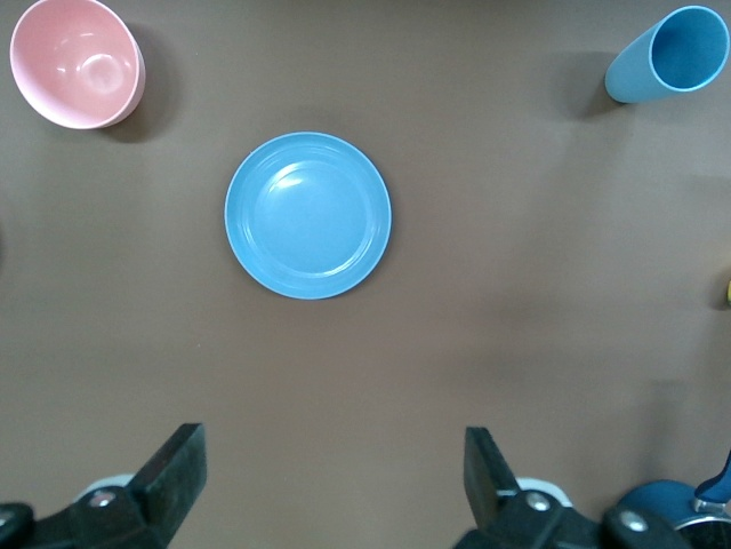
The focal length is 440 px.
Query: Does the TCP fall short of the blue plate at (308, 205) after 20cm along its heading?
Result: Yes.
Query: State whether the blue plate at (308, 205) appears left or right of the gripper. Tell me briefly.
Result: Left, no doubt.
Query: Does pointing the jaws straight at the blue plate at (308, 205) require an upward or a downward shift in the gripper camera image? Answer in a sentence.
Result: Move up in the image.
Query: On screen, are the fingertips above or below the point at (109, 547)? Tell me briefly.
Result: In the frame, the fingertips are above the point at (109, 547).
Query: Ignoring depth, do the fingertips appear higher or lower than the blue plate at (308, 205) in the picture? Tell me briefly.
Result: The fingertips are lower in the picture.
